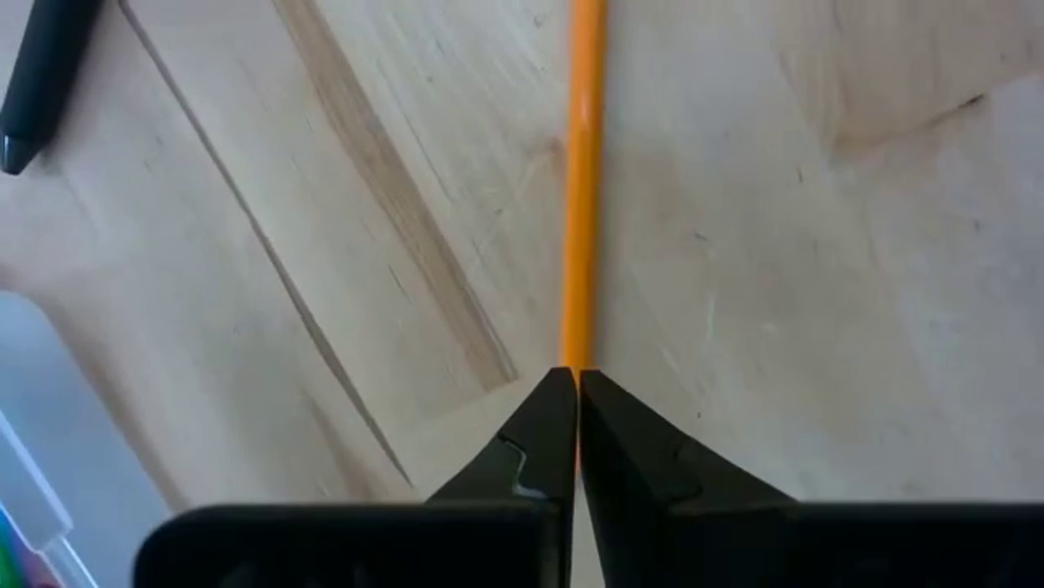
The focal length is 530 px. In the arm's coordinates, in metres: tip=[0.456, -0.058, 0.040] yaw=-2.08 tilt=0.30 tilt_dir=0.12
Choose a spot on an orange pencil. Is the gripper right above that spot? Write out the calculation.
Orange pencil: pixel (571, 343)
Where the gripper would land: (584, 364)
Error right in the image ≈ -0.003 m
Error up in the image ≈ 0.005 m
Image right, in the arm's axes = (cos(yaw), sin(yaw)) = (cos(-2.08), sin(-2.08)) = (-0.487, -0.873)
Image up, in the arm's axes = (-sin(yaw), cos(yaw)) = (0.873, -0.487)
Move = error right × image right + error up × image up = -0.003 × (-0.487, -0.873) + 0.005 × (0.873, -0.487) = (0.006, 0.000) m
Target = tip + move = (0.456, -0.058) + (0.006, 0.000) = (0.462, -0.058) m
Distance to move = √(0.006² + 0.000²) = 0.006 m
Lined up (within 0.02 m)? 0.006 < 0.02, so yes
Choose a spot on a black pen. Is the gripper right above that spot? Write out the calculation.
Black pen: pixel (49, 56)
Where the gripper would land: (584, 364)
Error right in the image ≈ -0.134 m
Error up in the image ≈ 0.078 m
Image right, in the arm's axes = (cos(yaw), sin(yaw)) = (cos(-2.08), sin(-2.08)) = (-0.487, -0.873)
Image up, in the arm's axes = (-sin(yaw), cos(yaw)) = (0.873, -0.487)
Move = error right × image right + error up × image up = -0.134 × (-0.487, -0.873) + 0.078 × (0.873, -0.487) = (0.133, 0.079) m
Target = tip + move = (0.456, -0.058) + (0.133, 0.079) = (0.589, 0.021) m
Distance to move = √(0.133² + 0.079²) = 0.155 m
Lined up (within 0.02 m)? 0.155 ≥ 0.02, so no
